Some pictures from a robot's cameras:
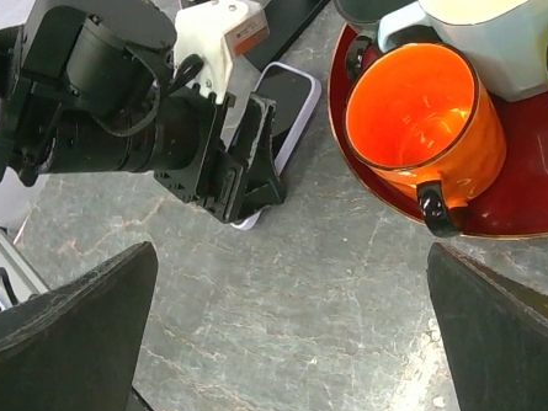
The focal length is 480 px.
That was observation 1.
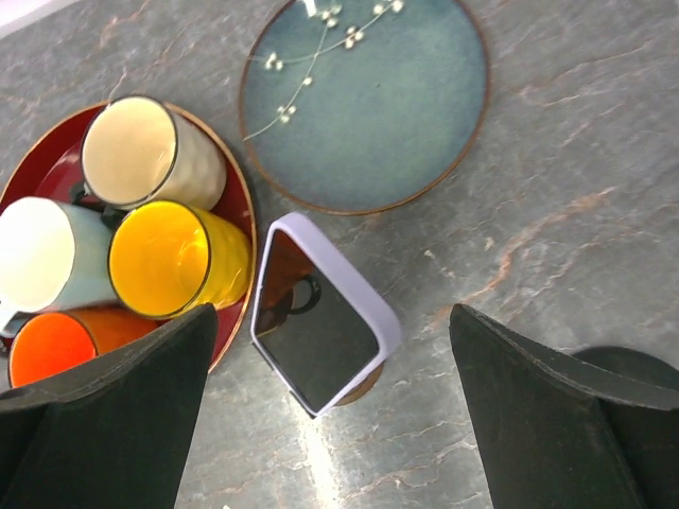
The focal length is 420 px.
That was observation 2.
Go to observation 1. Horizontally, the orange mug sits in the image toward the right.
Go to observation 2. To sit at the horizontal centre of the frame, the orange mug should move right.
